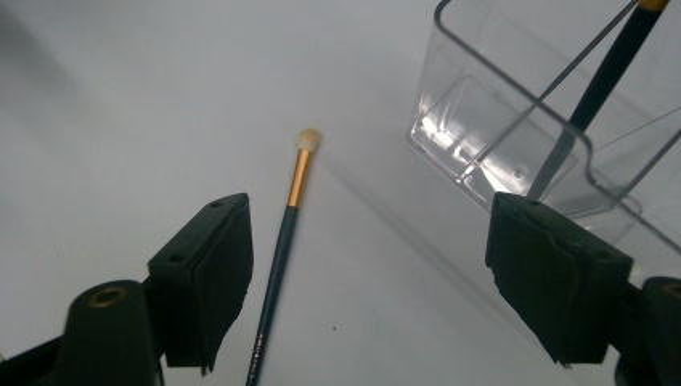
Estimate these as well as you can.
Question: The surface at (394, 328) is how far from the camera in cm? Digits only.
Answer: 18.9

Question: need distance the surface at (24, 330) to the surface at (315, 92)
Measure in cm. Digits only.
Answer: 22.6

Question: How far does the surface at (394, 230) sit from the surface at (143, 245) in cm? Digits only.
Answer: 15.1

